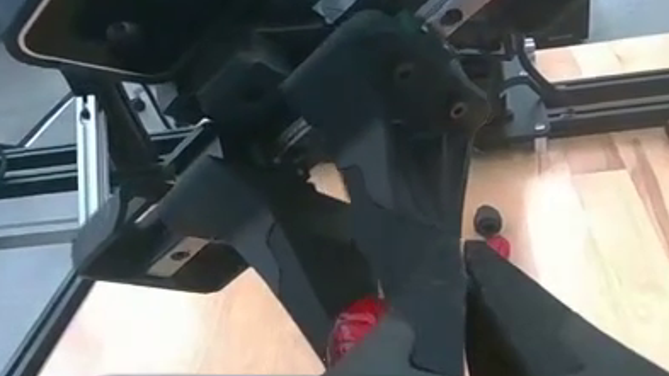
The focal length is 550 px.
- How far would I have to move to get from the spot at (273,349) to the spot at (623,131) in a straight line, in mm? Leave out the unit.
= 379
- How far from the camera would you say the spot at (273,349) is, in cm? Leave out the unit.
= 40.7
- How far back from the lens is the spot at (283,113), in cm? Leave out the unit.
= 16.1
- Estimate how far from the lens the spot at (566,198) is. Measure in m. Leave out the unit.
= 0.453
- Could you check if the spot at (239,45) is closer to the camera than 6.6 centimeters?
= nope
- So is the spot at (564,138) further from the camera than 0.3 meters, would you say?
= yep
